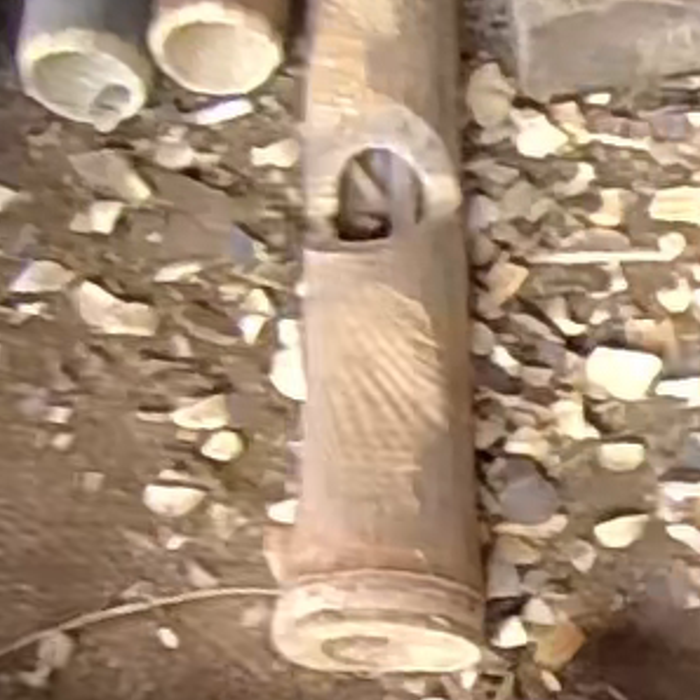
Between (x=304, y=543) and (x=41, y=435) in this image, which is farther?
(x=41, y=435)

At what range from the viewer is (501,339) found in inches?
23.28

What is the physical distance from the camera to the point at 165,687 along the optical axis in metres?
0.54

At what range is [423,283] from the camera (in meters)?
0.56

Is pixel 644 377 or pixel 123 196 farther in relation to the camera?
pixel 123 196

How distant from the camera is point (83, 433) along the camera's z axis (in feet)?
1.96

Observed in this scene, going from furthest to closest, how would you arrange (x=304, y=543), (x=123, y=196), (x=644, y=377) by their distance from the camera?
(x=123, y=196) → (x=644, y=377) → (x=304, y=543)

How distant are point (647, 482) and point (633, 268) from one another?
4.04 inches

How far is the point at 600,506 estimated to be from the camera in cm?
54.4

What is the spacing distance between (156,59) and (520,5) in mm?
166

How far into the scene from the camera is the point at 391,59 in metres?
0.60

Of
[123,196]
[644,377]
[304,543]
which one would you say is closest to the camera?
[304,543]

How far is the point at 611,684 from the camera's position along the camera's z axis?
508mm

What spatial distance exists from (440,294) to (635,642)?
0.16 m

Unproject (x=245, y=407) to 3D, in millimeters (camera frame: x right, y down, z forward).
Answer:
(-44, 25, 598)

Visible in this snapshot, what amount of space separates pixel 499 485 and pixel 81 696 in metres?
0.18

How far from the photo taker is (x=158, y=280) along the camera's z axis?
24.82 inches

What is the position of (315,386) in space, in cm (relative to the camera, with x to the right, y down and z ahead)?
(-1.2, 1.4, 53.4)

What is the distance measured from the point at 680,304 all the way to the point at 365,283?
138 mm

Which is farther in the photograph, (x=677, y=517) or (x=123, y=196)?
(x=123, y=196)

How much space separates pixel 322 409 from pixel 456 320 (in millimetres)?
70

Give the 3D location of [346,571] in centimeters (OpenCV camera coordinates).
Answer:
(-0.1, 7.8, 48.9)

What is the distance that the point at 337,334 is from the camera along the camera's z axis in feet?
1.78
